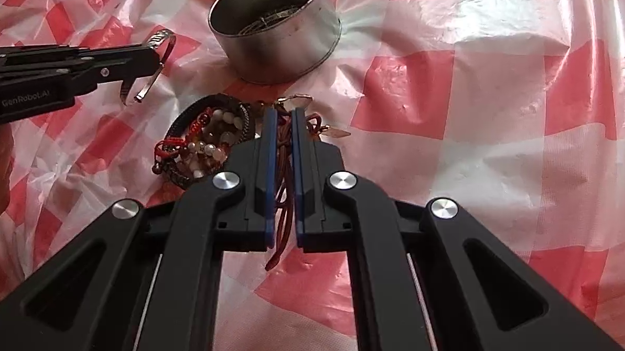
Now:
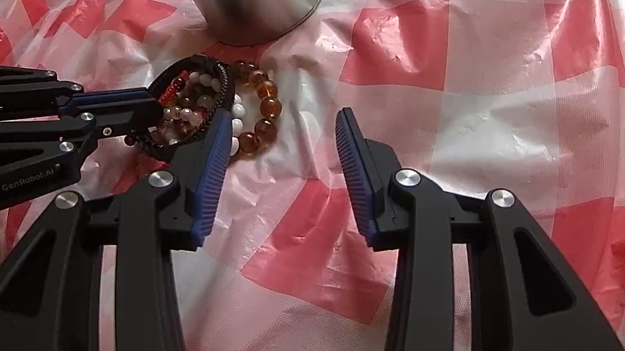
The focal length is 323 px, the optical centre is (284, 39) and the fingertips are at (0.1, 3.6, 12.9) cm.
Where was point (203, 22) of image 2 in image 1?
[225, 59]
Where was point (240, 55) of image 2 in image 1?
[261, 94]
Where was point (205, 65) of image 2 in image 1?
[228, 104]
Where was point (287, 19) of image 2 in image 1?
[305, 61]
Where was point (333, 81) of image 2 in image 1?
[344, 126]
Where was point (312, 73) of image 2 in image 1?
[326, 117]
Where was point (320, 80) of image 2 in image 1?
[333, 124]
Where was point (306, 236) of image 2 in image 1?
[313, 263]
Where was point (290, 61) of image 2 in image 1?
[306, 104]
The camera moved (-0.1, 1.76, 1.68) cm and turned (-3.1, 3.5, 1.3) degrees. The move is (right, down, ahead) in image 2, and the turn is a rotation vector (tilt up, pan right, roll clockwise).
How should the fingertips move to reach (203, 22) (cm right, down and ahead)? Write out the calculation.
Same point in image 1: (225, 59)
Lens distortion: small
Corrected for the turn = (225, 59) rotated by (3.1, -3.5, -1.3) degrees = (205, 43)
Shift in y = 43 − 22 = 21 px
Pixels from centre = 43 − 39 = 4 px
Depth = (focal length × move down − pixels from centre × move ahead) ÷ shift = (323 × 1.76 − 4 × 1.68) ÷ 21 = (568.48 − 6.72) ÷ 21 = 561.76 ÷ 21 = 26.8 cm
Right of the camera ≈ -6.9 cm
Down from the camera ≈ -1.4 cm
Offset = (right, down, depth) − fingertips = (-6.9, -1.4, 26.8) − (0.1, 3.6, 12.9) = (-7.0, -5.0, 13.9) cm
Is that point where the fingertips would close? no
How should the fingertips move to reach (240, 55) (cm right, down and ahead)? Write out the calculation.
Same point in image 1: (261, 94)
Lens distortion: small
Corrected for the turn = (261, 94) rotated by (3.1, -3.5, -1.3) degrees = (242, 77)
Shift in y = 77 − 55 = 22 px
Pixels from centre = 77 − 39 = 38 px
Depth = (focal length × move down − pixels from centre × move ahead) ÷ shift = (323 × 1.76 − 38 × 1.68) ÷ 22 = (568.48 − 63.84) ÷ 22 = 504.64 ÷ 22 = 22.9 cm
Right of the camera = (x − centre x) × depth ÷ focal length = (240 − 284) × 22.9 ÷ 323 = -3.1 cm
Down from the camera = (y − centre y) × depth ÷ focal length = (55 − 39) × 22.9 ÷ 323 = 1.1 cm
Offset = (right, down, depth) − fingertips = (-3.1, 1.1, 22.9) − (0.1, 3.6, 12.9) = (-3.2, -2.5, 10.0) cm
Is that point where the fingertips would close? no
